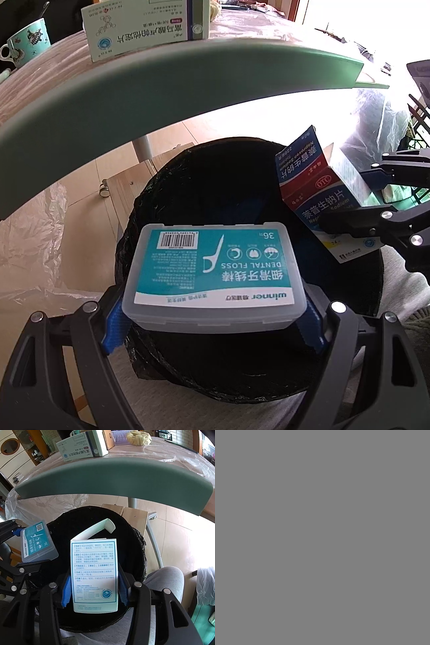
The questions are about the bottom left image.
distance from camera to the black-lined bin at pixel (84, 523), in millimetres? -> 226 mm
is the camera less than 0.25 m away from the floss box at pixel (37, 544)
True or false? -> true
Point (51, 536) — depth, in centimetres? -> 21.7 cm
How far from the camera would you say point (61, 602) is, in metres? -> 0.057 m
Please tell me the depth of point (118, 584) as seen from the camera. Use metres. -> 0.092 m
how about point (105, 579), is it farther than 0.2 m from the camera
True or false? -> false
